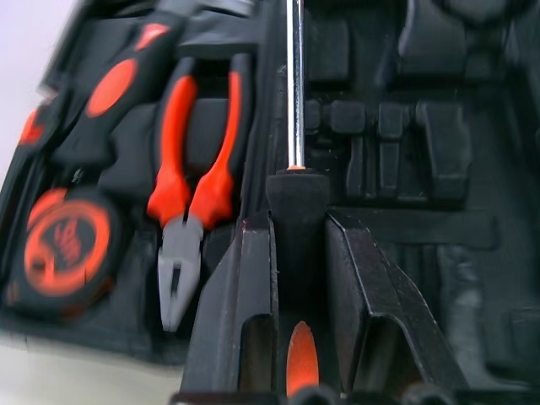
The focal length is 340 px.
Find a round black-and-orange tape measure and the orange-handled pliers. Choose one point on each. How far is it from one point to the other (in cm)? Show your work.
Round black-and-orange tape measure: pixel (70, 255), depth ~ 15.8 cm
Orange-handled pliers: pixel (179, 259), depth ~ 15.1 cm
Difference in the image plane ~ 5.4 cm
Depth difference = 15.8 - 15.1 = 0.7 cm
Straight-line distance = sqrt(difference in the image plane**2 + depth difference**2) = sqrt(5.4**2 + 0.7**2) = 5.4 cm
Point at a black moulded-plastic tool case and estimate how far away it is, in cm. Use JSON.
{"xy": [423, 117], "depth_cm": 16.0}
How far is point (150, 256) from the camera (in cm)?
15.6
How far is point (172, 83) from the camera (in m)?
0.189
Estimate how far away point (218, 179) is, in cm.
15.9
